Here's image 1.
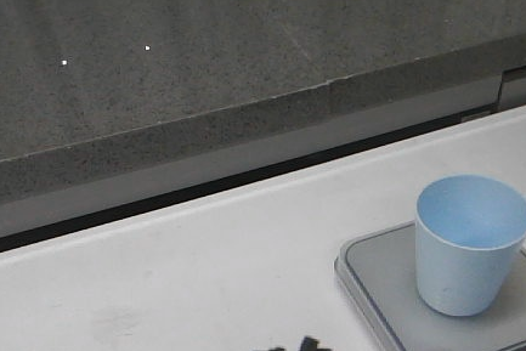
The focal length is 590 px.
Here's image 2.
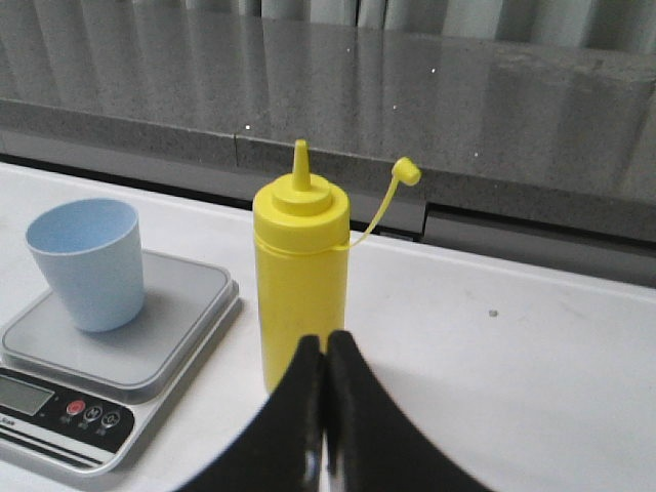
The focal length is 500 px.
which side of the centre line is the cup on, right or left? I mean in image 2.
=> Left.
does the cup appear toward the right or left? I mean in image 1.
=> Right.
